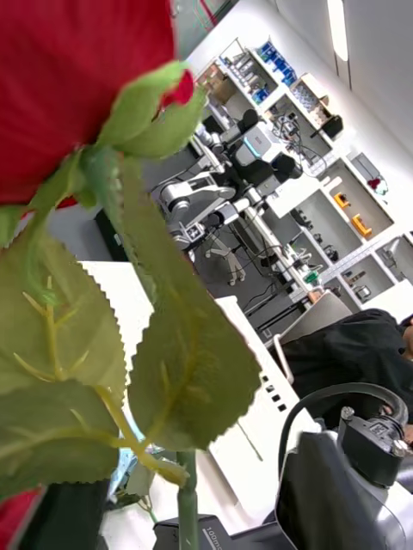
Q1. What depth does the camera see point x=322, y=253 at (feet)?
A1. 17.8 feet

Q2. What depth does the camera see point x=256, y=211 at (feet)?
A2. 10.3 feet

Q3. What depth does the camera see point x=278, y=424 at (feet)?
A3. 2.6 feet

